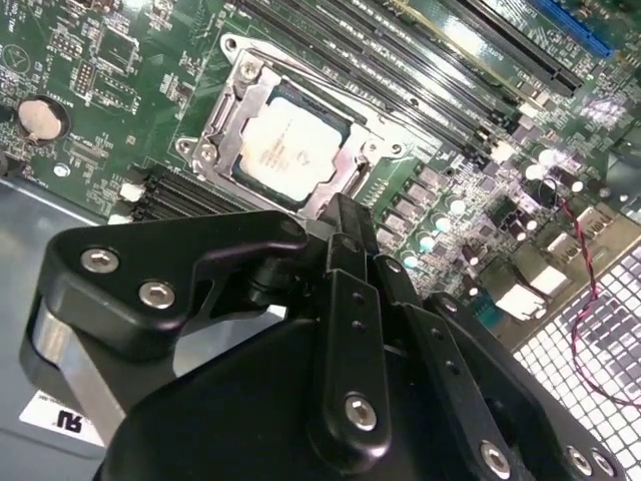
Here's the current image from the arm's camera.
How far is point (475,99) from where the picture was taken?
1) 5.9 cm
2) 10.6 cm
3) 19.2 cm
3) 19.2 cm
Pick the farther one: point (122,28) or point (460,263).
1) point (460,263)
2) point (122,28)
1) point (460,263)
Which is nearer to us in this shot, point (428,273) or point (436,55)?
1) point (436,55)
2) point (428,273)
1) point (436,55)
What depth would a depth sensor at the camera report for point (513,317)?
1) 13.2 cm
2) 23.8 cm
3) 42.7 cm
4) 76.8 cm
2) 23.8 cm
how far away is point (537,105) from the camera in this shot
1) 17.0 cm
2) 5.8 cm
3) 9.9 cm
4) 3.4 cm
1) 17.0 cm
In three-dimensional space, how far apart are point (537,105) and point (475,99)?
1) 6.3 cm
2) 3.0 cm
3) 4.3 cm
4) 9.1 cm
2) 3.0 cm
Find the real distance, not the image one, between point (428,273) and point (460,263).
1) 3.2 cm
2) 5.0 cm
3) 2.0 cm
3) 2.0 cm
